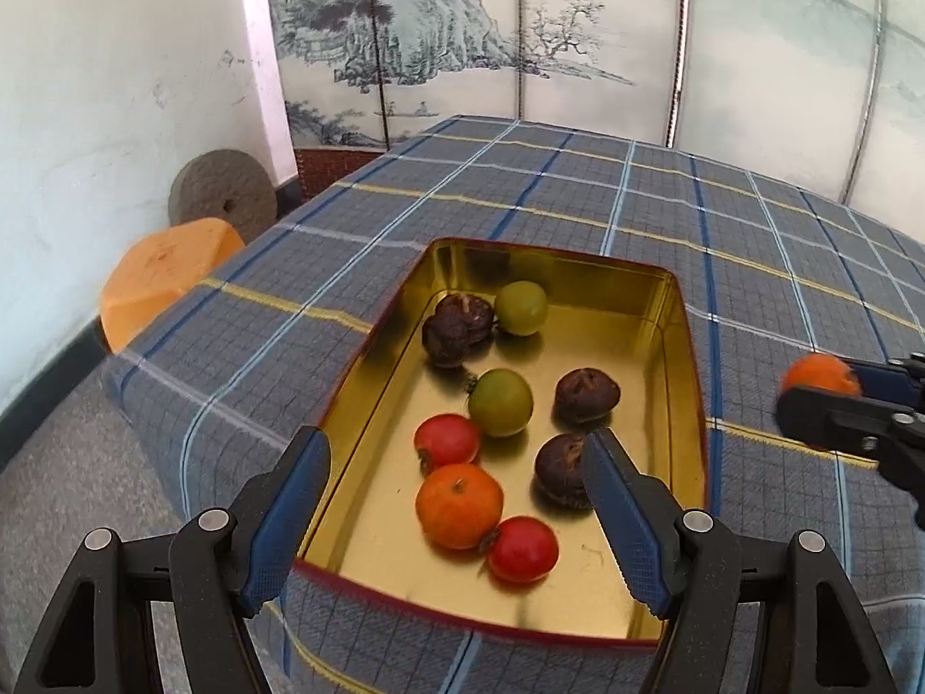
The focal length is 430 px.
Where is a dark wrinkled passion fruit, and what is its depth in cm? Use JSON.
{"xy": [473, 310], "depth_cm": 28.0}
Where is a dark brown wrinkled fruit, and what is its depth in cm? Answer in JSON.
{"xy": [585, 393], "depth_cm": 22.7}
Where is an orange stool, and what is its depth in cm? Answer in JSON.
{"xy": [169, 260], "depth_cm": 71.6}
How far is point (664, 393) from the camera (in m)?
0.243
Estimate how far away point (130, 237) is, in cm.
116.3
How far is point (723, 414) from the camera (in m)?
0.230
